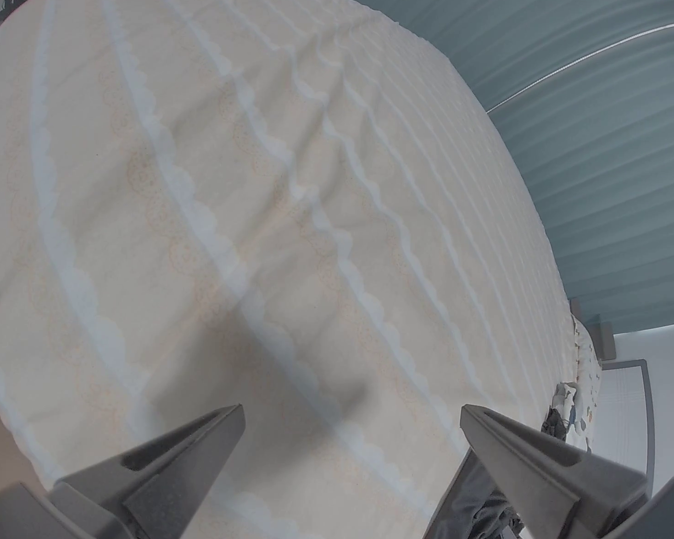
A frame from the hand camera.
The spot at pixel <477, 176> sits 16.8 in from the camera.
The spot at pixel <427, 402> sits 7.3 in from the camera.
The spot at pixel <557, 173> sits 38.4 in from the camera.
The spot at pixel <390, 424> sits 6.3 in from the camera.
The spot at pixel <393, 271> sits 8.0 in from the camera.
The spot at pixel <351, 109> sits 9.4 in from the camera.
